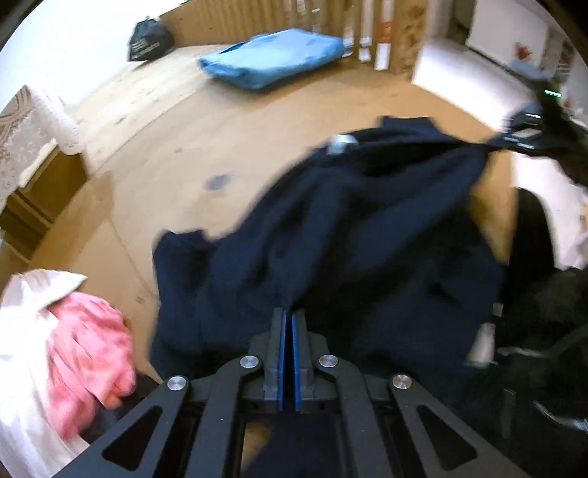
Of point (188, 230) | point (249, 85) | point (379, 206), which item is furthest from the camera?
point (249, 85)

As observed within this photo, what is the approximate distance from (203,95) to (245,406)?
0.569 metres

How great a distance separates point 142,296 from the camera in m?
0.237

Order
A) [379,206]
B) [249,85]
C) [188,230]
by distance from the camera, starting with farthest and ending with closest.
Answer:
[249,85] > [188,230] > [379,206]

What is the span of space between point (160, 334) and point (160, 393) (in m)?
0.150

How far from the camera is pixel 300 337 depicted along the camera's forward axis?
0.091 metres

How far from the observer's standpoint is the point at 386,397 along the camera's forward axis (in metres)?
0.059

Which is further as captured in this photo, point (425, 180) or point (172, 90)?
point (172, 90)

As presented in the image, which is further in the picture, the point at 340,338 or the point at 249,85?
the point at 249,85

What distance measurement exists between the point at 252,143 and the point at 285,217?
22.7 cm

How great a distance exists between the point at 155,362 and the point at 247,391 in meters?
0.171

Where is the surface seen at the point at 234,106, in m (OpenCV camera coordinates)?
(-0.115, -0.258, 0.397)

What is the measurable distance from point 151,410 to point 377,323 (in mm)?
178

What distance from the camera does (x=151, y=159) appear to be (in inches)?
13.78

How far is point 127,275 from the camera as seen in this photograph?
251 mm

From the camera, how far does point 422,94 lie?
397 mm

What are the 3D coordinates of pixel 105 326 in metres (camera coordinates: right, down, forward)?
(-0.218, 0.098, 0.194)

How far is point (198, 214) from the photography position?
28.3 cm

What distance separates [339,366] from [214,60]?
644mm

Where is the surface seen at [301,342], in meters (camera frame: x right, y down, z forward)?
(0.003, 0.041, 0.087)

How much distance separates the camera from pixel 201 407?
0.057 m

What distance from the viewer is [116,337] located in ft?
0.631
